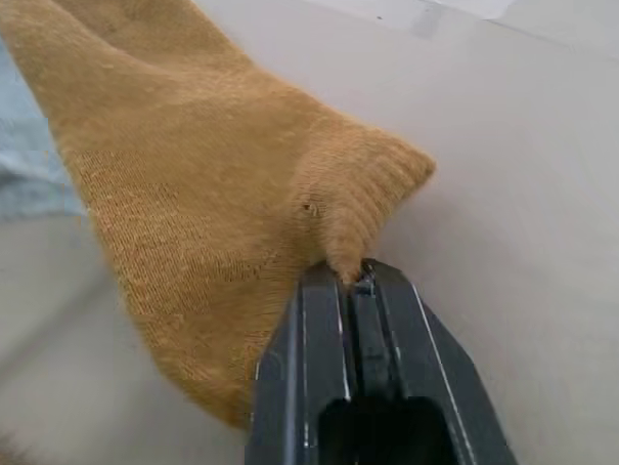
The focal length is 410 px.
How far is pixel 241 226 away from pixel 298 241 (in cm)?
1.5

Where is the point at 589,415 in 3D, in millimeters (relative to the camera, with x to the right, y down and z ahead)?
(58, 38, 83)

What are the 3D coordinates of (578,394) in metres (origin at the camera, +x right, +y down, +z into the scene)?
(0.057, 0.034, 0.085)

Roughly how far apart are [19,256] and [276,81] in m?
0.092

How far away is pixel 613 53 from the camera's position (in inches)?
6.20

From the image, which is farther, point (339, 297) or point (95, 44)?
point (95, 44)

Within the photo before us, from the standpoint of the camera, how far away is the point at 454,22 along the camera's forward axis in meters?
0.170

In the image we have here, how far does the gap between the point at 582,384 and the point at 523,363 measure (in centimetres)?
1.2

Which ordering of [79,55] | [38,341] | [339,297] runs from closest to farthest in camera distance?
[339,297]
[38,341]
[79,55]

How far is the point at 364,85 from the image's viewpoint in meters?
0.145

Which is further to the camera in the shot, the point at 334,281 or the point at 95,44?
the point at 95,44

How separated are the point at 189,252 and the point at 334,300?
40 millimetres

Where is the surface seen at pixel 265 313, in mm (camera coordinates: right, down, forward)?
(-10, 18, 89)

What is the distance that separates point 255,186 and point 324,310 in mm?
49

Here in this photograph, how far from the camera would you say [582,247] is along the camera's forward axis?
10.6 centimetres

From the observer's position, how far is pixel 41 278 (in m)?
0.105

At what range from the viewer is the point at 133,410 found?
8.4cm

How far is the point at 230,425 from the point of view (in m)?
0.077

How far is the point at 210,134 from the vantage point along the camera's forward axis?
0.117m

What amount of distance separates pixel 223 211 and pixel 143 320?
33mm

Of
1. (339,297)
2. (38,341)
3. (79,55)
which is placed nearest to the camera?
(339,297)

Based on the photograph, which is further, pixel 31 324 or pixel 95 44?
pixel 95 44

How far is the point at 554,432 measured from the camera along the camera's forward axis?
0.081 metres
